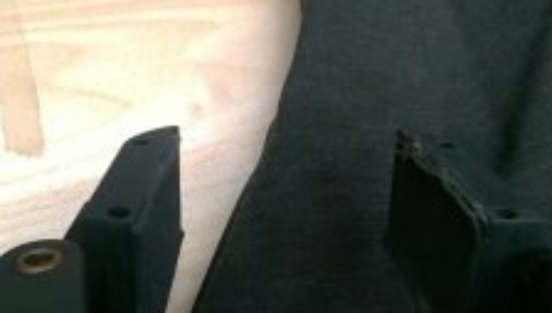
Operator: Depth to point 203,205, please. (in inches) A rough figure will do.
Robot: Approximately 5 in
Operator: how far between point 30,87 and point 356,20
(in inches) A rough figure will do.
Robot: Approximately 3 in
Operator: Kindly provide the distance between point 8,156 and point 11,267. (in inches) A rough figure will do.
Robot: Approximately 3 in
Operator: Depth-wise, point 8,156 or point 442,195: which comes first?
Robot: Point 442,195
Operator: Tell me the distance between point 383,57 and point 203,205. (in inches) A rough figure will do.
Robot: Approximately 2 in
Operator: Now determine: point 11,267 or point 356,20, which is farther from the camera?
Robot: Point 356,20
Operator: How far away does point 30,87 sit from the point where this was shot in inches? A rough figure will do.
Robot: Approximately 5 in
